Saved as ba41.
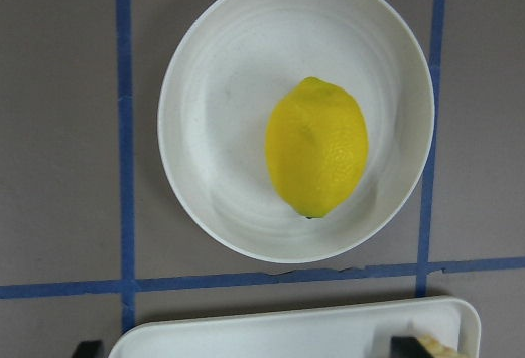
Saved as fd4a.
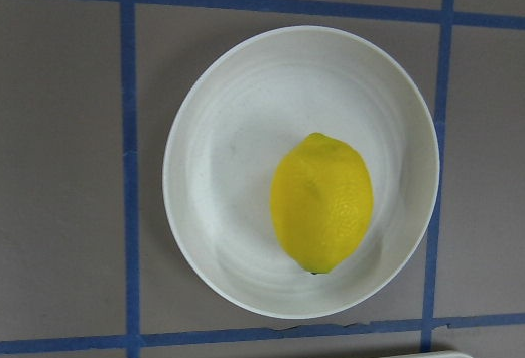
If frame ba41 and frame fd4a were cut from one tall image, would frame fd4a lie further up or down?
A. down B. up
B.
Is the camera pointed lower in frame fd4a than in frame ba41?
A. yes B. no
B.
